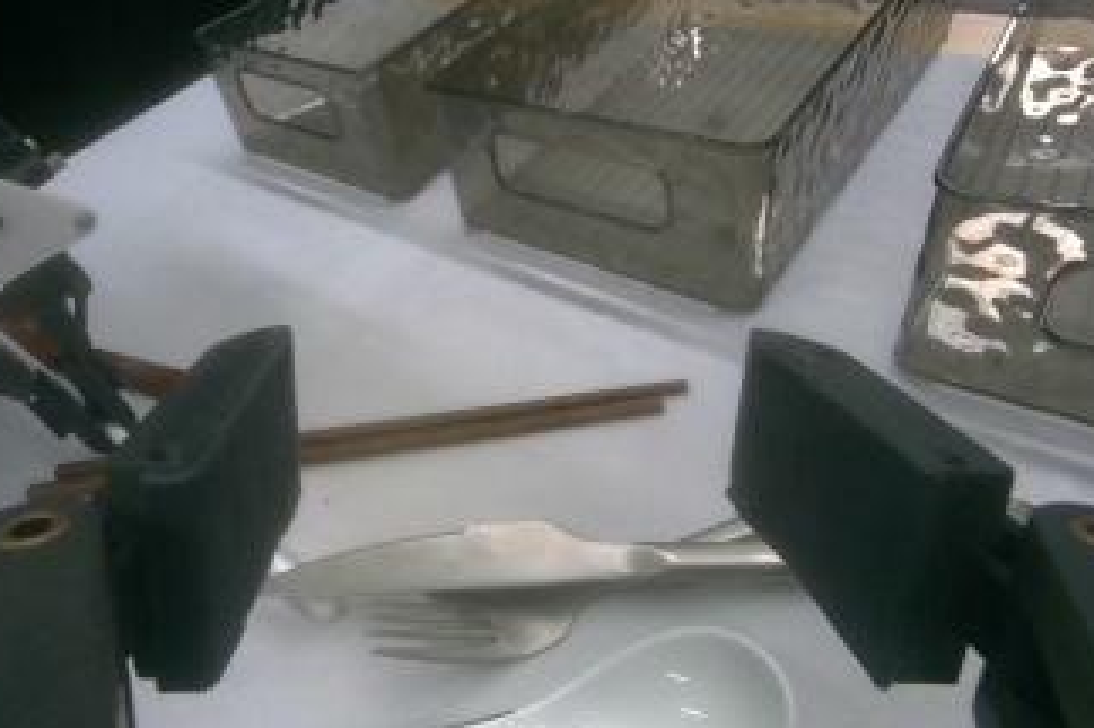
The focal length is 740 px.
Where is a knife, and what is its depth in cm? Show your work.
Pixel: (496, 553)
Edges: (520, 522), (523, 586)
Span in pixels = sqrt((523 - 520)**2 + (586 - 522)**2) = 64 px
Physical span ~ 1.9 cm
Depth = focal length * physical span / span in pixels = 740 * 1.9 / 64 = 22.0 cm
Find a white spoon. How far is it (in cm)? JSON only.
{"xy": [696, 682], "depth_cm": 18.4}
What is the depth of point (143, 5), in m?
0.926
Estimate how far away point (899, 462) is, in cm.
7.1
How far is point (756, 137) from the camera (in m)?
0.370
